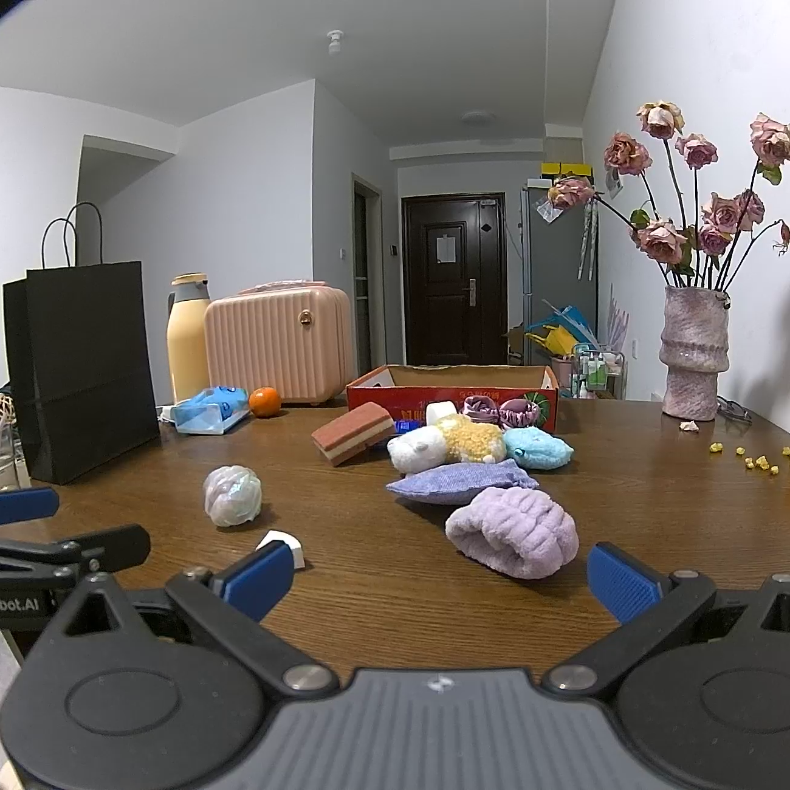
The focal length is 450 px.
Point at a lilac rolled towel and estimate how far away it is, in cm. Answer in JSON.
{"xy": [515, 532], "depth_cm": 30.9}
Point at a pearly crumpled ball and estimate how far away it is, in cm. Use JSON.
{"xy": [232, 496], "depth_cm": 40.5}
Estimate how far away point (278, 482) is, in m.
0.522
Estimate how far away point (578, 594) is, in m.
0.312
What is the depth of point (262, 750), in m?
0.040
